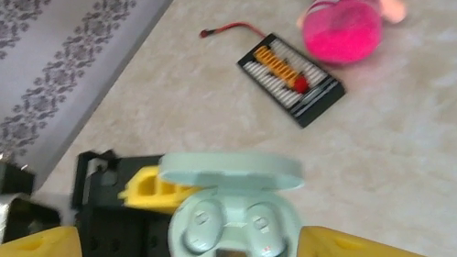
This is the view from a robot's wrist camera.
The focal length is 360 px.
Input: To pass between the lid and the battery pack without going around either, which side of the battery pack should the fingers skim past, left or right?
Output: left
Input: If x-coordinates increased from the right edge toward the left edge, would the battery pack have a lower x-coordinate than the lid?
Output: yes
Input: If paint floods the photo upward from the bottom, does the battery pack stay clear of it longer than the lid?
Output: yes
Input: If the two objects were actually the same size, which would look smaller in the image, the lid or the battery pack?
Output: the battery pack
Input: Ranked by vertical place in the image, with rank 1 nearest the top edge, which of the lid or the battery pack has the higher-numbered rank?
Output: the lid
